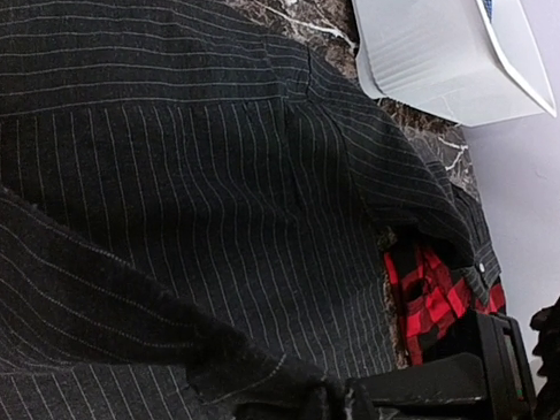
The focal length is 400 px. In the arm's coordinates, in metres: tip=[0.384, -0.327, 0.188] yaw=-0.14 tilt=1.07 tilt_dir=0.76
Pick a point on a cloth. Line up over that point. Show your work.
Cloth: pixel (185, 186)
Spot straight below the gripper: (287, 389)
Gap right in the picture ≈ 0.030 m (as if seen from straight overhead; perspective puts the point's pixel left of the landing spot)
Gap up in the picture ≈ 0.104 m
Picture right, in the arm's axes = (cos(yaw), sin(yaw)) = (cos(-0.14), sin(-0.14)) = (0.990, -0.140)
Picture up, in the arm's axes = (-sin(yaw), cos(yaw)) = (0.140, 0.990)
Move = gap right × picture right + gap up × picture up = 0.030 × (0.990, -0.140) + 0.104 × (0.140, 0.990) = (0.044, 0.099) m
Goal = tip + move = (0.384, -0.327) + (0.044, 0.099) = (0.428, -0.228) m
Distance to move = √(0.044² + 0.099²) = 0.108 m
Lined up before the move (within 0.02 m)? 0.108 ≥ 0.02, so no
